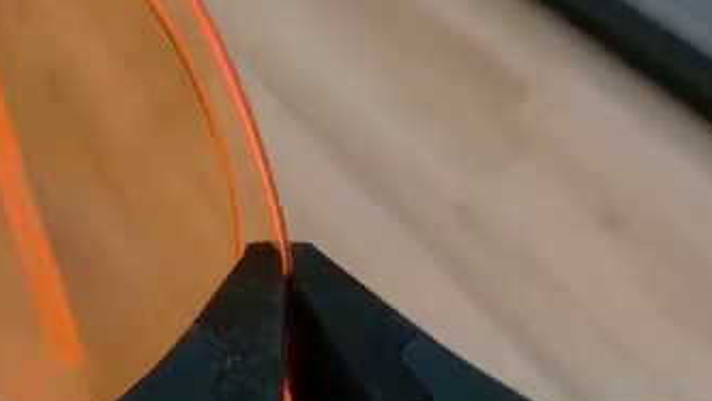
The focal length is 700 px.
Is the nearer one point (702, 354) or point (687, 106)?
point (702, 354)

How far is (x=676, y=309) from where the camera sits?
0.290 metres

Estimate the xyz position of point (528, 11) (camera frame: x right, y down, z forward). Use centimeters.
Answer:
(8.4, -9.4, 36.1)

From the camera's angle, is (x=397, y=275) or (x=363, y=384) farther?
(x=397, y=275)

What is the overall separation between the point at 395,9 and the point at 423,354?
0.311 meters

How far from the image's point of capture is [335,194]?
0.311 meters

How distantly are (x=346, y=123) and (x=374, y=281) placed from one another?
3.11 inches

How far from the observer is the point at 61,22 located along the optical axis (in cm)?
13.2

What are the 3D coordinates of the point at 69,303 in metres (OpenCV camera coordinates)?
(-0.064, 0.023, 0.149)

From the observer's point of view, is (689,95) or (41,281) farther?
(689,95)

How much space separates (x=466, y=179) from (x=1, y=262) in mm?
207

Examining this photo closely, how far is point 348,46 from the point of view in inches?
13.80

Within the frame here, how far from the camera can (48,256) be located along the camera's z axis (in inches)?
5.90

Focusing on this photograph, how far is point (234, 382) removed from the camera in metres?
0.064

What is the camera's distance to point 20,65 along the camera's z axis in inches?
5.58

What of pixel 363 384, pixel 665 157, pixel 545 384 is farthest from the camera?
pixel 665 157

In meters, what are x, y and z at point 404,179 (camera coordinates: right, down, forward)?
(0.020, -0.010, 0.315)

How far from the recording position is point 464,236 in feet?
0.992

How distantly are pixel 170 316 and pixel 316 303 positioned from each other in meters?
0.061

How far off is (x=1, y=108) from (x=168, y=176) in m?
0.050

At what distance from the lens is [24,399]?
6.23 inches

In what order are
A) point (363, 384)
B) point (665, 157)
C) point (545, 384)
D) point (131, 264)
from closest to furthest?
point (363, 384), point (131, 264), point (545, 384), point (665, 157)

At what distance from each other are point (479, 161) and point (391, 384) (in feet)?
0.852
